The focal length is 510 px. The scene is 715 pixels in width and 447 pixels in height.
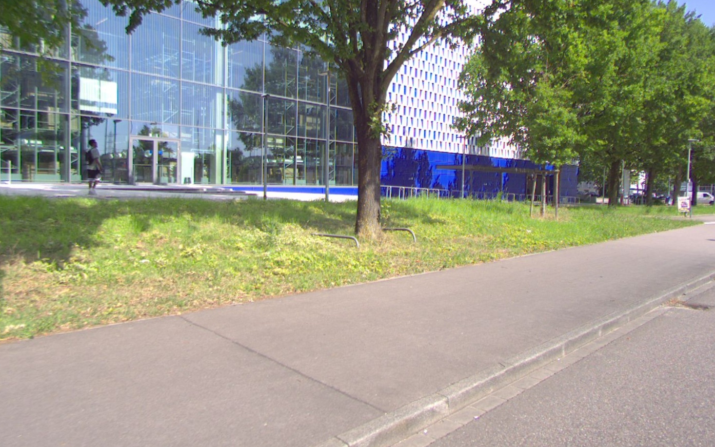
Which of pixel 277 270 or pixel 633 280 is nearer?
pixel 277 270

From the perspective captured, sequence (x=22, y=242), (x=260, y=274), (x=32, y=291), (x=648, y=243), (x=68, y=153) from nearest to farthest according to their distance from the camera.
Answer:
(x=32, y=291) → (x=260, y=274) → (x=22, y=242) → (x=648, y=243) → (x=68, y=153)

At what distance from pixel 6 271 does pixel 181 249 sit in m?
2.93

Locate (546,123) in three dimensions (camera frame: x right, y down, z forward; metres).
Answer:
(6.60, -3.40, 18.23)

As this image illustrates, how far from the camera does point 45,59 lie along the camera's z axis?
20.4 feet

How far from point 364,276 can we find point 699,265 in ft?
24.7

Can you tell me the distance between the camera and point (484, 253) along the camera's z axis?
35.9 feet

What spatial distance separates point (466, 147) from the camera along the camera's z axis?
4654 cm

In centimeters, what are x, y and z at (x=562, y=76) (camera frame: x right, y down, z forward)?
(1152, -802, 2930)

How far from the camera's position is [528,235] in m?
13.7

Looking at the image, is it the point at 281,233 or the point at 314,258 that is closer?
the point at 314,258

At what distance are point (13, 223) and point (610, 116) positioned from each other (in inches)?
1085

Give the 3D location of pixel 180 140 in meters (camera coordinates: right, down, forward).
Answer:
(-9.05, -4.08, 25.35)

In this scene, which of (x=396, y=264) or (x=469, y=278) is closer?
(x=469, y=278)

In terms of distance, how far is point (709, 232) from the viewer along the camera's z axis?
19598mm

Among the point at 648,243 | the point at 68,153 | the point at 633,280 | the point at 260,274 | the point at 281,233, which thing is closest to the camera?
the point at 260,274

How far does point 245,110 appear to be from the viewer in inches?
1609

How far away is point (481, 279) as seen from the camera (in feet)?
26.6

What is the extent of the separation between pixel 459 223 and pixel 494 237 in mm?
2153

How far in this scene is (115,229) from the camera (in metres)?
9.64

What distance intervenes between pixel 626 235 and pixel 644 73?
45.0ft

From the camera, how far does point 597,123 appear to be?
29282mm

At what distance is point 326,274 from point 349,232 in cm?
414
